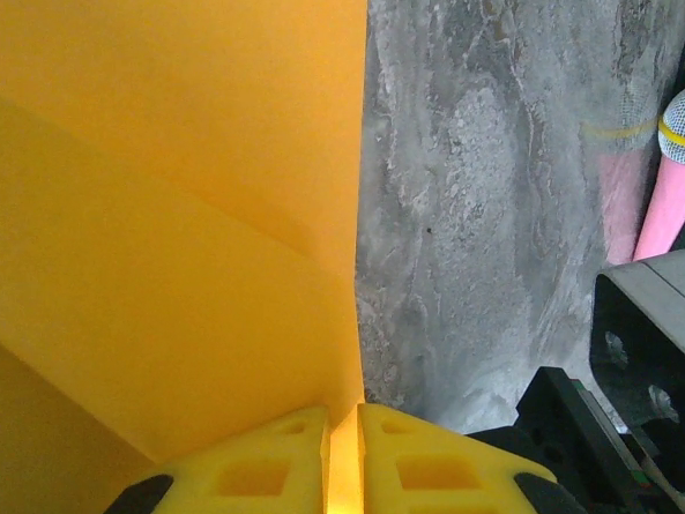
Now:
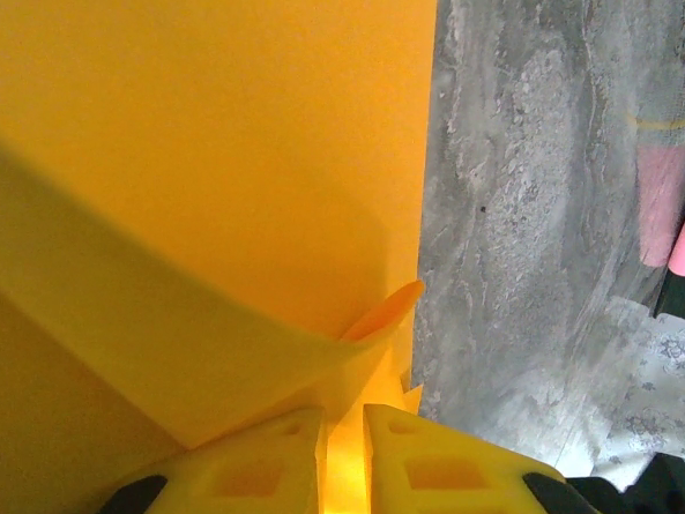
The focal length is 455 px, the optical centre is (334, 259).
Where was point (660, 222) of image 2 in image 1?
[617, 224]
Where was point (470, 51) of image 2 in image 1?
[402, 100]
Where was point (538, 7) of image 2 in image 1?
[465, 55]
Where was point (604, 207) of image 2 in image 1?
[555, 216]
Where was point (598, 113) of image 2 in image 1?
[537, 135]
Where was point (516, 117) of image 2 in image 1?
[454, 148]
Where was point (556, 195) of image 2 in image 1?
[502, 211]
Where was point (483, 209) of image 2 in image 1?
[429, 230]
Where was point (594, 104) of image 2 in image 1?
[532, 128]
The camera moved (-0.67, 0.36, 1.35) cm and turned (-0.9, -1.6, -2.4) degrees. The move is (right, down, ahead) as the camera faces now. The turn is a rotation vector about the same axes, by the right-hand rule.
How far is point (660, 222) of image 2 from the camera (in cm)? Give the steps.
Same point in image 1: (617, 224)
Lens distortion: small
With the camera's turn undone = (617, 224) rotated by (0.9, 1.6, 2.4) degrees = (637, 228)
Disparity in x = 637 - 660 = -23 px
Pixels from centre = 637 - 334 = 303 px
Depth = (focal length * move right - pixels from centre * move ahead) / disparity = (455 * (-0.67) - 303 * 1.35) / (-23) = (-304.85 - 409.05) / (-23) = -713.9 / (-23) = 31.0 cm
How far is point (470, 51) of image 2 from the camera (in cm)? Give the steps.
Same point in image 1: (402, 100)
Lens distortion: small
With the camera's turn undone = (402, 100) rotated by (0.9, 1.6, 2.4) degrees = (422, 94)
Disparity in x = 422 - 470 = -48 px
Pixels from centre = 422 - 334 = 88 px
Depth = (focal length * move right - pixels from centre * move ahead) / disparity = (455 * (-0.67) - 88 * 1.35) / (-48) = (-304.85 - 118.8) / (-48) = -423.65 / (-48) = 8.8 cm
